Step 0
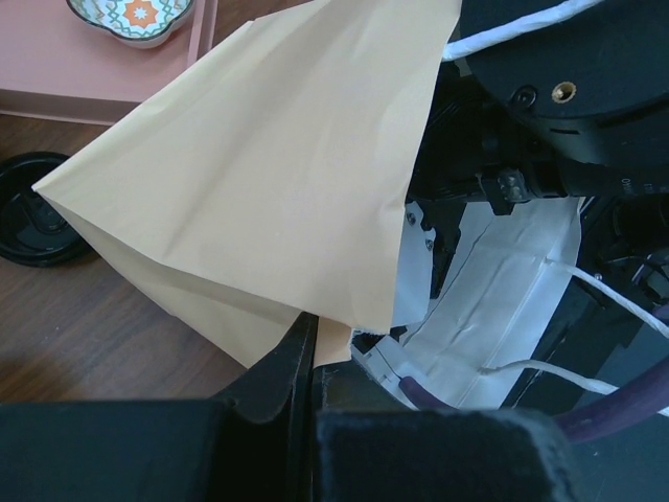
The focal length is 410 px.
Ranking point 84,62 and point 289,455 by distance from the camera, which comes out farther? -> Point 84,62
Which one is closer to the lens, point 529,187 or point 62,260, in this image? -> Point 529,187
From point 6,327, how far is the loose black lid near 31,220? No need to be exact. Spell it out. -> Nine centimetres
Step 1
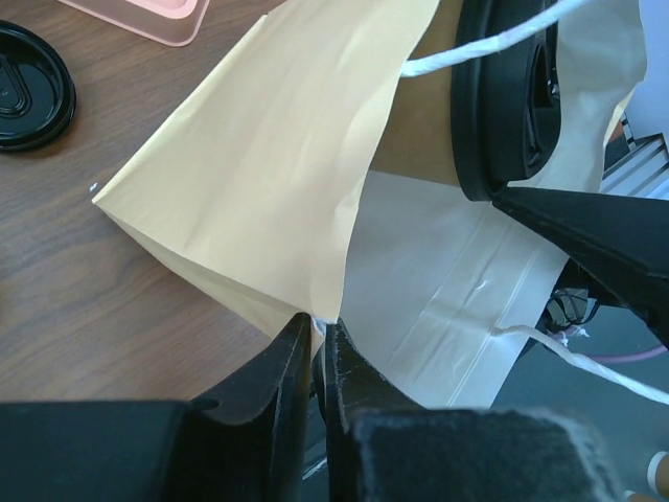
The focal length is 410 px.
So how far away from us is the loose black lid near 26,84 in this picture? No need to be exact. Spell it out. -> Thirty centimetres
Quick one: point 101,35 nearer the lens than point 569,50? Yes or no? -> No
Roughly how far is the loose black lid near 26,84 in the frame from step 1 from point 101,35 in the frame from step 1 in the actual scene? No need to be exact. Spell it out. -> Seven centimetres
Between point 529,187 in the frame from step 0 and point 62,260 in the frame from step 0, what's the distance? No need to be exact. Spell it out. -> Thirty-three centimetres
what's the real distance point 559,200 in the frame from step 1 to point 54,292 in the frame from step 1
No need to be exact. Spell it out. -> Thirty-six centimetres
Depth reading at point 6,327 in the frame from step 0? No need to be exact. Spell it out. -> Thirty-two centimetres
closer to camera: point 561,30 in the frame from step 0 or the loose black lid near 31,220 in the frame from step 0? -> Point 561,30 in the frame from step 0
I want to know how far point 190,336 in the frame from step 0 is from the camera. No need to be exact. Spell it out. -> Thirty-five centimetres
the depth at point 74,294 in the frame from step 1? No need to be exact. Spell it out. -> Thirty-three centimetres
